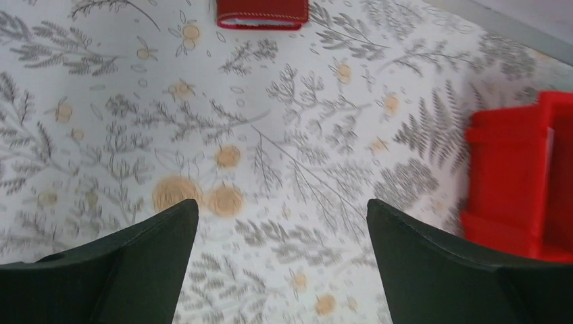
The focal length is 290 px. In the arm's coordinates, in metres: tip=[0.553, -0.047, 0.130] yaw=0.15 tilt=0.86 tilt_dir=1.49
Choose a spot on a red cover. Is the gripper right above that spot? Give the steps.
Red cover: pixel (267, 15)
Going straight down, the gripper lands at: (252, 180)
Gap right in the picture ≈ 0.007 m
Gap up in the picture ≈ 0.130 m
Picture right, in the arm's axes = (cos(yaw), sin(yaw)) = (cos(0.15), sin(0.15)) = (0.989, 0.149)
Picture up, in the arm's axes = (-sin(yaw), cos(yaw)) = (-0.149, 0.989)
Move = gap right · picture right + gap up · picture up = 0.007 · (0.989, 0.149) + 0.130 · (-0.149, 0.989) = (-0.012, 0.130) m
Target = tip + move = (0.553, -0.047) + (-0.012, 0.130) = (0.541, 0.083) m
Distance to move = √((-0.012)² + 0.130²) = 0.131 m
Lined up (within 0.02 m)? 0.131 ≥ 0.02, so no
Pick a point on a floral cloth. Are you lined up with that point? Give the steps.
Floral cloth: pixel (275, 125)
Going straight down, the gripper lands at: (252, 180)
Gap right in the picture ≈ 0.020 m
Gap up in the picture ≈ 0.050 m
Picture right, in the arm's axes = (cos(yaw), sin(yaw)) = (cos(0.15), sin(0.15)) = (0.989, 0.149)
Picture up, in the arm's axes = (-sin(yaw), cos(yaw)) = (-0.149, 0.989)
Move = gap right · picture right + gap up · picture up = 0.020 · (0.989, 0.149) + 0.050 · (-0.149, 0.989) = (0.012, 0.052) m
Target = tip + move = (0.553, -0.047) + (0.012, 0.052) = (0.565, 0.005) m
Distance to move = √(0.012² + 0.052²) = 0.053 m
Lined up (within 0.02 m)? 0.053 ≥ 0.02, so no
